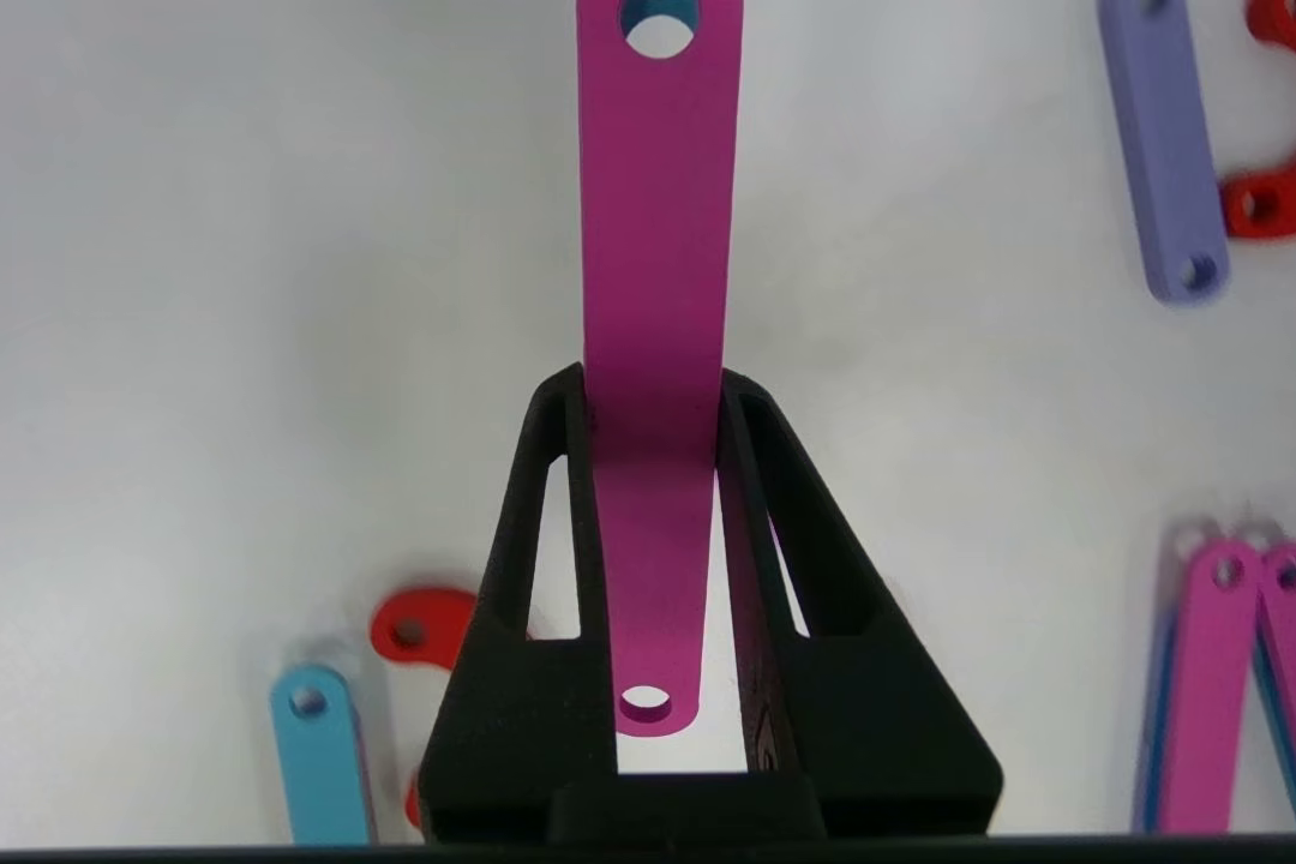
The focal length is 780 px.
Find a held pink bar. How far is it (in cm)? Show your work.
Position in the image: (654, 299)
Edge pixels: (585, 368), (721, 368)
Span in pixels = 721 - 585 = 136 px
Actual span ~ 2.1 cm
Distance = focal length * actual span / span in pixels = 780 * 2.1 / 136 = 12.0 cm
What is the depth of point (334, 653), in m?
0.211
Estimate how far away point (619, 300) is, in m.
0.113
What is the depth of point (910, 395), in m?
0.210
